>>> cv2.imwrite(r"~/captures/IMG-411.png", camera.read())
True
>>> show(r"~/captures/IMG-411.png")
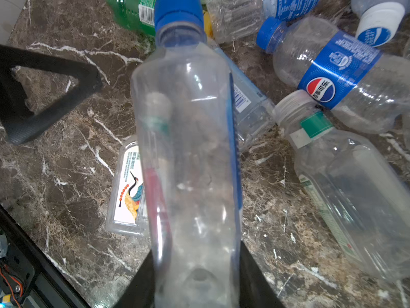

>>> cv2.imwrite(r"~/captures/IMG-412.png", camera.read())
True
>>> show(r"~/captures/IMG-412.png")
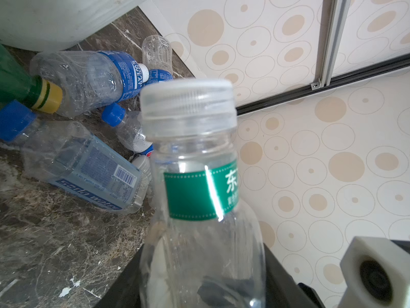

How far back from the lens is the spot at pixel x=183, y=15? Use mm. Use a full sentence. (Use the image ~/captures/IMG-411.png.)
The estimated depth of the spot at pixel x=183, y=15 from the camera is 90 millimetres.
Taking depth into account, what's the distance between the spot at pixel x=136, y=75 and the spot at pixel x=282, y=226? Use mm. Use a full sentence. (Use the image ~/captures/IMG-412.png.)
The distance from the spot at pixel x=136, y=75 to the spot at pixel x=282, y=226 is 710 millimetres.
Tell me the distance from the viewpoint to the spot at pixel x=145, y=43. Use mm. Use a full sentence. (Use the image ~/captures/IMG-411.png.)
The spot at pixel x=145, y=43 sits 275 millimetres from the camera.
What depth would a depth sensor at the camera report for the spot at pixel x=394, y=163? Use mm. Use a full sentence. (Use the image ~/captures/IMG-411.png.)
The spot at pixel x=394, y=163 lies at roughly 188 millimetres from the camera.
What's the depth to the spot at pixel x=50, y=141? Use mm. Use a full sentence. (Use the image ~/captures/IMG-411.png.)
Measured from the camera, the spot at pixel x=50, y=141 is 302 millimetres away.
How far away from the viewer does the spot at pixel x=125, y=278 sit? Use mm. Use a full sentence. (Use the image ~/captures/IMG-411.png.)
The z-distance from the camera to the spot at pixel x=125, y=278 is 244 millimetres.
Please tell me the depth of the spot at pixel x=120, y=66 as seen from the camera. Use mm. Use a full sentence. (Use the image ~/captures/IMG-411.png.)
Relative to the camera, the spot at pixel x=120, y=66 sits at a depth of 282 millimetres.
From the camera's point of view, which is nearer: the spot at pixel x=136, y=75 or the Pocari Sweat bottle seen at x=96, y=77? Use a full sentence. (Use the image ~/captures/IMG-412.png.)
When the spot at pixel x=136, y=75 and the Pocari Sweat bottle seen at x=96, y=77 are compared by distance to the camera, the closer is the Pocari Sweat bottle seen at x=96, y=77.
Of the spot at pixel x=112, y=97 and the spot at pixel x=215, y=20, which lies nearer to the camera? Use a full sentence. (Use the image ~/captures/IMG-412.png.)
Between the spot at pixel x=112, y=97 and the spot at pixel x=215, y=20, the one that comes first in depth is the spot at pixel x=112, y=97.
